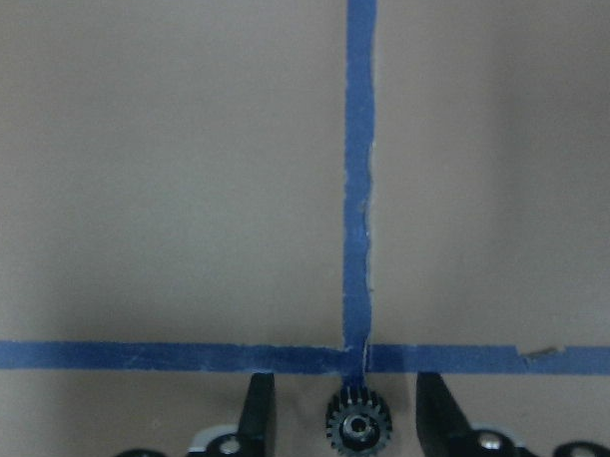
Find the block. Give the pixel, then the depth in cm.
no block in this image

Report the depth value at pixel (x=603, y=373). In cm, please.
15.8 cm

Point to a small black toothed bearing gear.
(x=358, y=426)

